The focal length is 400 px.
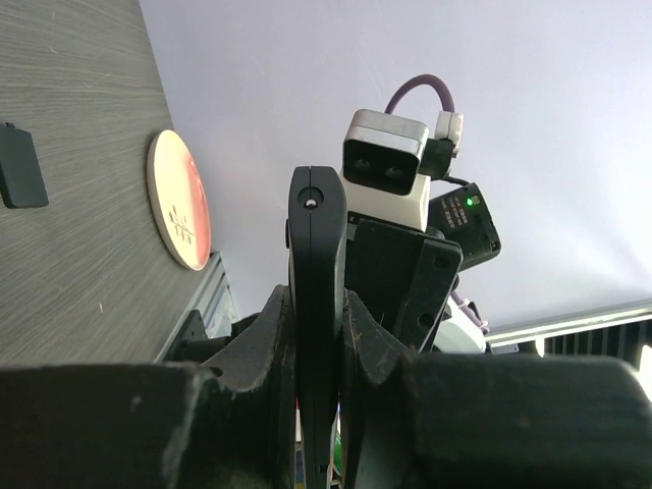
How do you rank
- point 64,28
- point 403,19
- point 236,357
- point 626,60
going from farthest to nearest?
point 626,60
point 403,19
point 64,28
point 236,357

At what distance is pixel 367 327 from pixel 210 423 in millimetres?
67

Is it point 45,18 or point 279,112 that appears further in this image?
point 279,112

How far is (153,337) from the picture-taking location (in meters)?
0.447

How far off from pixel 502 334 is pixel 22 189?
87.5 centimetres

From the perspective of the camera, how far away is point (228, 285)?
80.0cm

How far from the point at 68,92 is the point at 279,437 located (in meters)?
0.417

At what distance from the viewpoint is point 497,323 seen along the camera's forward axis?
88.1 cm

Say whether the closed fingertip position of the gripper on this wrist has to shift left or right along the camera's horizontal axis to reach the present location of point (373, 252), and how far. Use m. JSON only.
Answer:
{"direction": "right", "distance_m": 0.030}

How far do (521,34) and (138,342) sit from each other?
749 millimetres

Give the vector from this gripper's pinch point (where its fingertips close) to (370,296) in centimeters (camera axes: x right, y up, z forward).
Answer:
(2.9, -1.1, 8.5)

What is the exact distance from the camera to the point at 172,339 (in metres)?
0.496

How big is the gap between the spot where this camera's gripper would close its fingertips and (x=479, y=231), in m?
0.181

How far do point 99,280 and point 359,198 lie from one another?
0.266m

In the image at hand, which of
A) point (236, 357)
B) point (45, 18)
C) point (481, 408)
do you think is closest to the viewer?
point (481, 408)

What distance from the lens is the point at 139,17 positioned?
22.62 inches

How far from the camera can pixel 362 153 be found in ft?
0.705

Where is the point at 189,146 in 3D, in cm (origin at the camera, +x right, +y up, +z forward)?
(-23.8, 17.4, 69.2)

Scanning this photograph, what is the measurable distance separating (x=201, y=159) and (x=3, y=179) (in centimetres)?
45.0

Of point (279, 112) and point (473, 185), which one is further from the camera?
point (279, 112)

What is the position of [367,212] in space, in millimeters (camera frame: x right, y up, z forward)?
(24, 21, 240)

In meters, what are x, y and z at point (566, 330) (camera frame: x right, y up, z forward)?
(0.532, -0.186, 0.879)

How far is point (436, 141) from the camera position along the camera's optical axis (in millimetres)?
211

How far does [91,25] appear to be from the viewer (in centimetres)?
42.8

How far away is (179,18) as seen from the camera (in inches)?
24.54

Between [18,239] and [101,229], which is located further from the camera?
[101,229]

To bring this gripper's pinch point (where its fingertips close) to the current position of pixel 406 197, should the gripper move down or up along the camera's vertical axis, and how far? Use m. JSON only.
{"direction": "up", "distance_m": 0.047}
